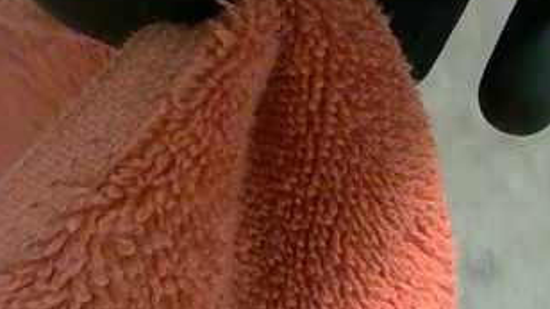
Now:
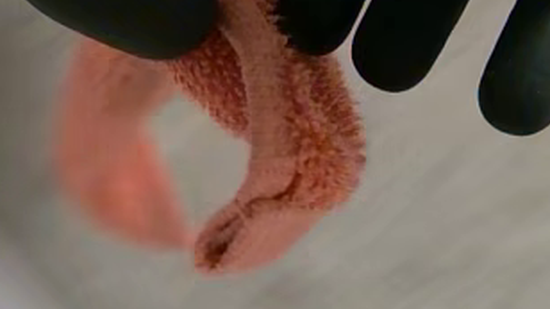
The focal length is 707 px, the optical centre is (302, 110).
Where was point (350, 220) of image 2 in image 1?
out of view
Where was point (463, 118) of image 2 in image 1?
out of view
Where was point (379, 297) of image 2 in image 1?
out of view
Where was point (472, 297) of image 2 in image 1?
out of view
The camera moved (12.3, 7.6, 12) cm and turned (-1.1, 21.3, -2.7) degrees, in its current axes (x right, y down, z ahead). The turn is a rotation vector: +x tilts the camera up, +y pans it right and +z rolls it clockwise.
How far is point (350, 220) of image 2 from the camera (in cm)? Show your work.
In image 1: out of view, so can't triangulate
Depth ≈ 53.5 cm
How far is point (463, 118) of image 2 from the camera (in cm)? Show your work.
In image 1: out of view, so can't triangulate
Depth ≈ 53.5 cm
